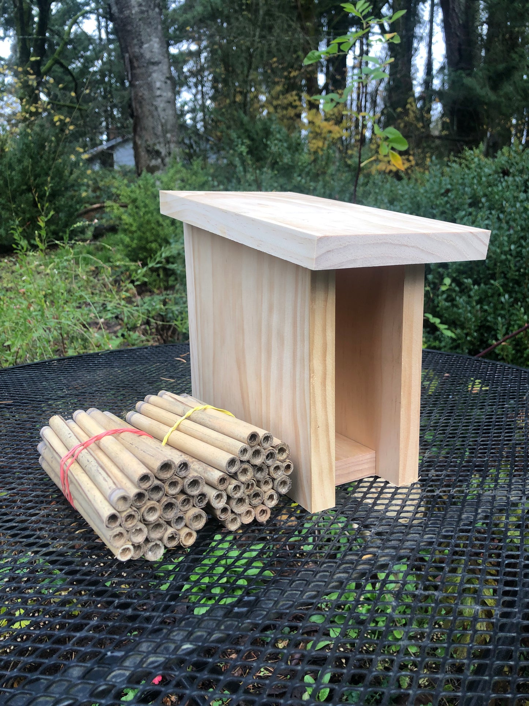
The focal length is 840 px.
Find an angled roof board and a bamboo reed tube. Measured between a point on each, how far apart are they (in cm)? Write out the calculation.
Angled roof board: pixel (324, 228), depth ≈ 49.9 cm
Bamboo reed tube: pixel (186, 443), depth ≈ 55.0 cm
Gap in the image plane ≈ 15.8 cm
Depth gap = 55.0 − 49.9 = 5.1 cm
Total distance = √(gap in the image plane² + depth gap²) = √(15.8² + 5.1²) = 16.6 cm
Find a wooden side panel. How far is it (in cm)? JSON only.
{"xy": [267, 350], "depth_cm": 57.4}
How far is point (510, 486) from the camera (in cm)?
53.8
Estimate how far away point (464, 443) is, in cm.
62.1
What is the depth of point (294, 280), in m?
0.53
